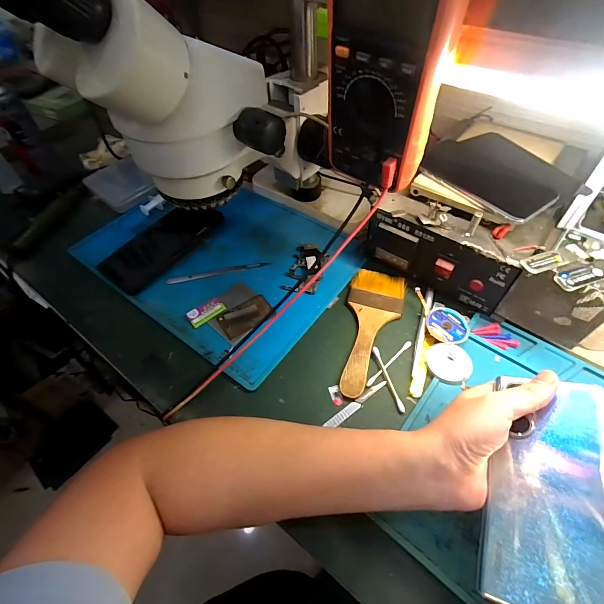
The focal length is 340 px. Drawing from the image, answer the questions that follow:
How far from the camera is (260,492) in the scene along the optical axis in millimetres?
244

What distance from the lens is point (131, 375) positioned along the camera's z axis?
13.83 inches

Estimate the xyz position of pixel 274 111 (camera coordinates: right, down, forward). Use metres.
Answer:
(-0.029, -0.204, 0.368)

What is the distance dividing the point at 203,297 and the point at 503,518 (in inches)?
13.76

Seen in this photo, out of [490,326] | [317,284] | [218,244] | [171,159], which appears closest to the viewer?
[171,159]

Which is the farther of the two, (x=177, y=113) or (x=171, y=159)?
(x=171, y=159)

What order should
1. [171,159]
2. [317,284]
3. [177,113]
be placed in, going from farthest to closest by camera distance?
[317,284]
[171,159]
[177,113]

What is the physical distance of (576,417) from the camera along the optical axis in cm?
25.6

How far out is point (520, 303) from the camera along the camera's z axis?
355 mm

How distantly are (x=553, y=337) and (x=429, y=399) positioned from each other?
0.152 m

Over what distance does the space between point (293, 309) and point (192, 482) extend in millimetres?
207

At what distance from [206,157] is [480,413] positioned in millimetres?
294

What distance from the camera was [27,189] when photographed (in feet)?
1.725

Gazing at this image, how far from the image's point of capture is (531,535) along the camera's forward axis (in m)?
0.223

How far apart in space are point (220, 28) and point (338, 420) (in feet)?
2.871

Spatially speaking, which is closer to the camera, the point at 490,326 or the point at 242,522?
the point at 242,522

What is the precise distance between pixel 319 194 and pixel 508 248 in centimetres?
26.8

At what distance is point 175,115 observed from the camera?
0.801 feet

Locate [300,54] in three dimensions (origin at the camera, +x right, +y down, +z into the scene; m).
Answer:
(-0.001, -0.263, 0.365)

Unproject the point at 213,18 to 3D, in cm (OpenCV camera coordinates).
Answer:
(-19.3, -61.8, 74.8)

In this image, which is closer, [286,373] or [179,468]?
[179,468]

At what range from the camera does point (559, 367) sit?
341mm

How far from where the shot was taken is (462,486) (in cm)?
23.9
